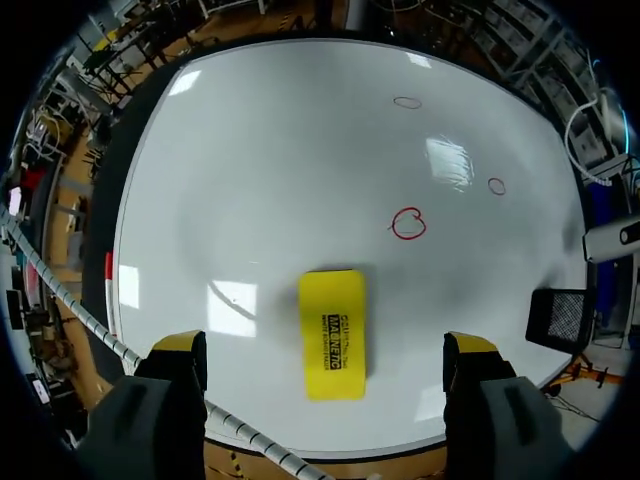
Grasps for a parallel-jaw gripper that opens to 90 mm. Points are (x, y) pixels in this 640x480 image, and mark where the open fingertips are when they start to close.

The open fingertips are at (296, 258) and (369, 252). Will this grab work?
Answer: No

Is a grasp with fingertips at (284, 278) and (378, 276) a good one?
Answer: No

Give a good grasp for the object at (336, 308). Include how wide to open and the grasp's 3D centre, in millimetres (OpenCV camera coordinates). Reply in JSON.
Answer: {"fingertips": [[290, 335], [374, 332]], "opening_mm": 70, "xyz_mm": [6, 75, 164]}

